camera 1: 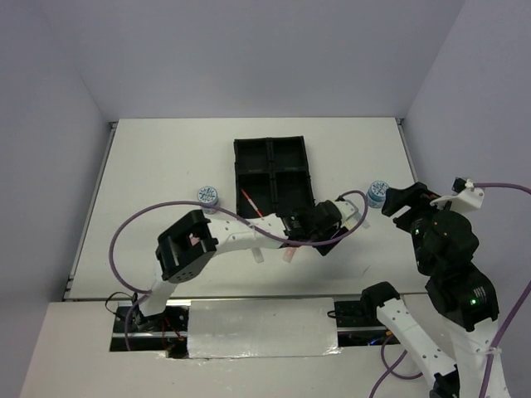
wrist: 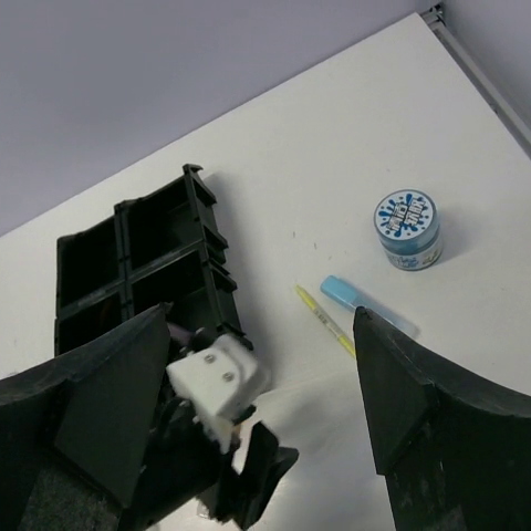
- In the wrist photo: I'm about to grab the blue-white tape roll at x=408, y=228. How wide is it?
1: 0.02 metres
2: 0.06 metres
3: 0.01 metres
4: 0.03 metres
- 2
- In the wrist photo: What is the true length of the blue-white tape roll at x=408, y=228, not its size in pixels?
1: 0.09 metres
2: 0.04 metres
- 1
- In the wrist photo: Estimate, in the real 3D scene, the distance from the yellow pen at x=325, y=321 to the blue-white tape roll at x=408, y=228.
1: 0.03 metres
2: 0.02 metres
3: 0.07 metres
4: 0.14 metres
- 4
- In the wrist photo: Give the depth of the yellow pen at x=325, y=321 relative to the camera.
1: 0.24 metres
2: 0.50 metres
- 2
